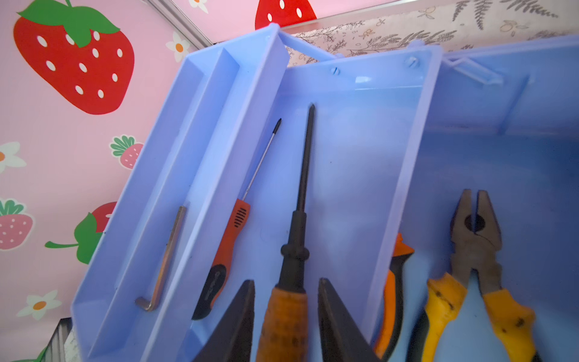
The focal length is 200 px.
In this picture, how far from the camera is pixel (229, 274) in cm? Leave out the unit. Answer: 15.7
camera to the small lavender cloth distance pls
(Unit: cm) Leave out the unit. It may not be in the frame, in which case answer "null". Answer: null
Locate a smaller screwdriver and estimate the distance from the camera (cm). It may not be in the frame, in which case answer "null". Answer: (232, 238), 15.3 cm
Point to an orange-handled screwdriver. It may not be in the frame, in which case answer "null". Answer: (283, 322)
What's the range from the camera to the pliers in cm? Leave out the unit. It may not be in the frame, in which case answer "null". Answer: 13.0
